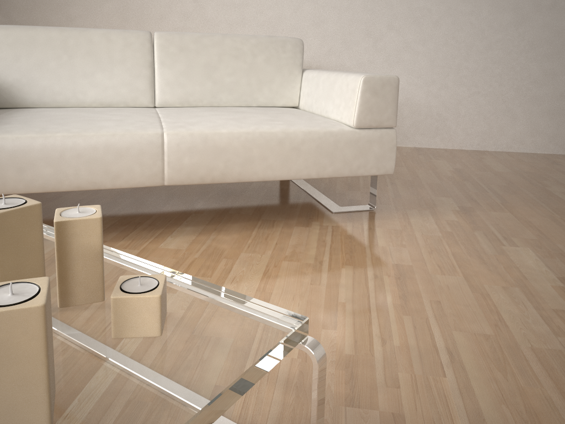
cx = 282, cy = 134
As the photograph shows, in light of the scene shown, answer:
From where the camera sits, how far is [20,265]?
0.62 metres

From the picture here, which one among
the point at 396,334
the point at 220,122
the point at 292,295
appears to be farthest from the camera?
the point at 220,122

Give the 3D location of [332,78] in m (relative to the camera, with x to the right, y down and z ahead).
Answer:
(0.21, -0.24, 2.03)

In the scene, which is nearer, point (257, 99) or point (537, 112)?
point (257, 99)

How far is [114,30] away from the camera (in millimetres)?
2166

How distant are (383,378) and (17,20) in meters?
4.00

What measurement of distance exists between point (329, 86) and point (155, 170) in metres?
0.82

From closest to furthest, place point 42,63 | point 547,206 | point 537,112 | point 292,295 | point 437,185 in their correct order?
1. point 292,295
2. point 42,63
3. point 547,206
4. point 437,185
5. point 537,112

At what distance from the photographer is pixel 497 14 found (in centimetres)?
340

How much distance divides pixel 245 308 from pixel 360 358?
43 centimetres

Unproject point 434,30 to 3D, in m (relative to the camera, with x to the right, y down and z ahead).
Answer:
(1.09, -0.75, 3.47)

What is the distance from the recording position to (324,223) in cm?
187

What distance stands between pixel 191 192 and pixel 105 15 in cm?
217

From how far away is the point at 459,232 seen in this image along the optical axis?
1817 millimetres

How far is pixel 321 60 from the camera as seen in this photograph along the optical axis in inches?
142

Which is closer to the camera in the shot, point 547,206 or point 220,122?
point 220,122

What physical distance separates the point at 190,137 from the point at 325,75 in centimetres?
74

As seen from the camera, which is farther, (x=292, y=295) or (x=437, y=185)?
(x=437, y=185)

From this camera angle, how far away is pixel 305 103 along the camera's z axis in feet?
7.53

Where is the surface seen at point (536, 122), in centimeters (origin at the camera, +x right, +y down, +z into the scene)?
(183, -9, 347)

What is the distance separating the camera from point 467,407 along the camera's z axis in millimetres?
894

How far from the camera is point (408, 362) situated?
1.02 meters

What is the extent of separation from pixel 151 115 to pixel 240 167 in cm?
44
